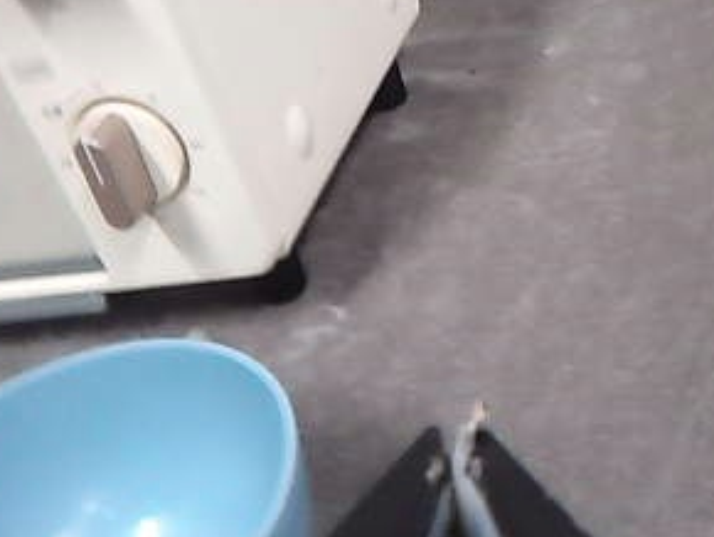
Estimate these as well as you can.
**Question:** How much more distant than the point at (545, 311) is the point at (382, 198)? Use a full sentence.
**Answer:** Subtracting the depth of the point at (545, 311) from that of the point at (382, 198) gives 0.093 meters.

